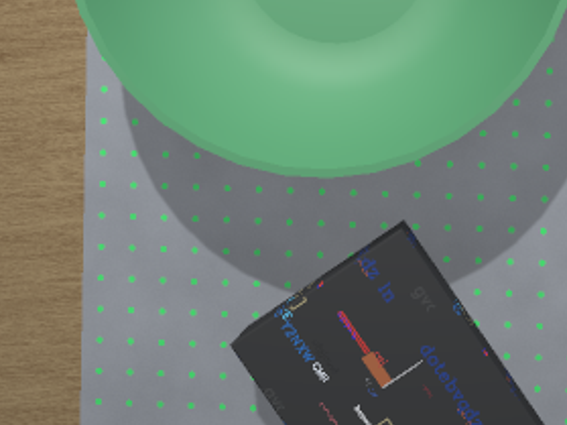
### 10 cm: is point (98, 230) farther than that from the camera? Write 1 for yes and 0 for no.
1

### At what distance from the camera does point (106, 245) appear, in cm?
~32.4 cm

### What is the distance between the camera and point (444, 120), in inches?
~10.2 in

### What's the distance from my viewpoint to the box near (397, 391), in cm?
~27.7 cm

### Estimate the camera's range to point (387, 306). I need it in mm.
~275 mm

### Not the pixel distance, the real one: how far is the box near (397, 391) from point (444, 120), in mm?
~100 mm

